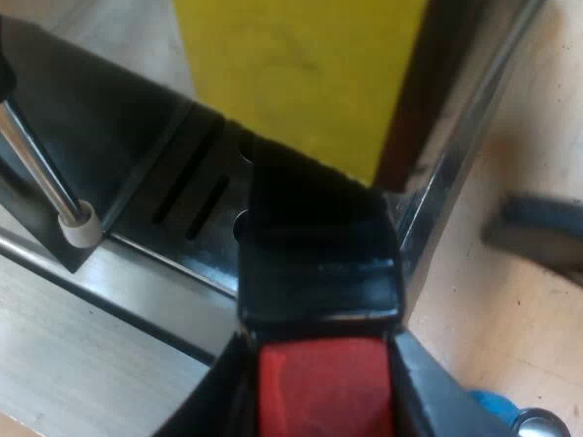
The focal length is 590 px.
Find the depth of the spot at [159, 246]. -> Roughly 24.9 centimetres from the viewpoint.
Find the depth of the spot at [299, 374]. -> Roughly 9.1 centimetres from the viewpoint.
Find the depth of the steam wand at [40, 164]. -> Roughly 17.9 centimetres from the viewpoint.
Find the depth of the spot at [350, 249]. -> Roughly 9.5 centimetres from the viewpoint.
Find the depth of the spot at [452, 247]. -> Roughly 31.4 centimetres from the viewpoint.
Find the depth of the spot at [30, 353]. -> Roughly 23.6 centimetres from the viewpoint.
